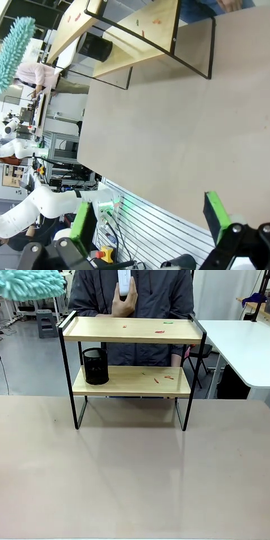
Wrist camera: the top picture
Which one is deeper in the image, point (176, 221) or point (86, 143)? Answer: Point (86, 143)
Is point (247, 245) less than 200 mm out from the lens? Answer: Yes
Guess how far point (187, 124) is from the lens. Answer: 546 mm
Does point (90, 112) lie beyond 700 mm of the camera? Answer: Yes
Camera distance of point (222, 248)? Answer: 78 mm
What's the as-the-crow-flies distance from point (112, 204) to point (187, 124)? Answer: 640 mm
